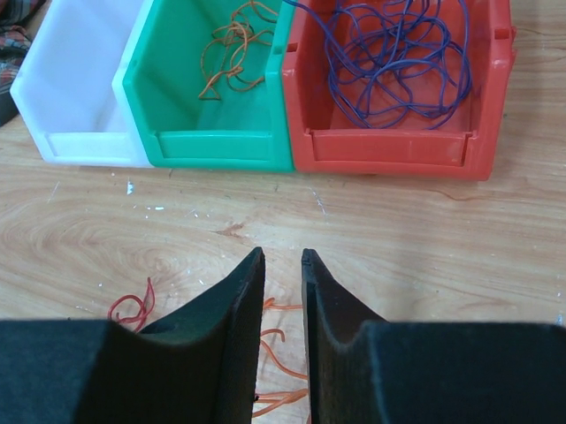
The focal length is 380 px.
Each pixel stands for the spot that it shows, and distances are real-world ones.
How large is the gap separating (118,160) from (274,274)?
161mm

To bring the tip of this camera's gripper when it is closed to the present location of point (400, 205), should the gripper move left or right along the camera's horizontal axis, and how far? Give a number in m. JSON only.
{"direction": "right", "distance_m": 0.078}

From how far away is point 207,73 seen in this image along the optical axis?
1.122ft

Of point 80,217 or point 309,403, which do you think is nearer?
point 309,403

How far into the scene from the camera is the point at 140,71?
272 millimetres

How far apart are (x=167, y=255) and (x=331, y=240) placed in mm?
133

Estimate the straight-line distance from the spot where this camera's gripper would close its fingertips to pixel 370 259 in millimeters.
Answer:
114

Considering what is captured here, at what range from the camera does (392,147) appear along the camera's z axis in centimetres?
22.4

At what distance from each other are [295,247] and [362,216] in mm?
51

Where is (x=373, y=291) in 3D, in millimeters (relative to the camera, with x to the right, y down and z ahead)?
(58, 50, 240)

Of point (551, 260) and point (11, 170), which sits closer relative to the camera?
point (551, 260)

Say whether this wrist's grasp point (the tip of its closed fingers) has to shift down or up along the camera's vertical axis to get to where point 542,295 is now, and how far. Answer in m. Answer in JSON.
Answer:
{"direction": "down", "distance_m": 0.028}

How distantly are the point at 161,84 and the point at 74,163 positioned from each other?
0.115 m

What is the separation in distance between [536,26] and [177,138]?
27.1cm

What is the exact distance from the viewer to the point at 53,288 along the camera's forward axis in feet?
1.104

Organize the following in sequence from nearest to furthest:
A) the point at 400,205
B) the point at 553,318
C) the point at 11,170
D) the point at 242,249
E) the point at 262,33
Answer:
the point at 553,318, the point at 400,205, the point at 242,249, the point at 262,33, the point at 11,170

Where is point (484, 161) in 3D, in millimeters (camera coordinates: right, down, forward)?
(112, -28, 206)

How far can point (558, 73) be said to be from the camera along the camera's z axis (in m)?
0.244

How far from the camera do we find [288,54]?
225 mm

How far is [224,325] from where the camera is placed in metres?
0.076

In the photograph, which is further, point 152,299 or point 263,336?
point 152,299

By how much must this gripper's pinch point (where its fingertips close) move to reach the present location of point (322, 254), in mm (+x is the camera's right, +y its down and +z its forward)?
(26, 11, 111)

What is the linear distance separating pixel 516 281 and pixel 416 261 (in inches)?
2.26

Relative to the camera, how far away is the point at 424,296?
0.749 ft

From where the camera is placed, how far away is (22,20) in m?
0.500

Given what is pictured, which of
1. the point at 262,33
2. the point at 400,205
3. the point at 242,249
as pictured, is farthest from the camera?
the point at 262,33

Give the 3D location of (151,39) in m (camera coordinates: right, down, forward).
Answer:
(-0.095, -0.126, 0.279)
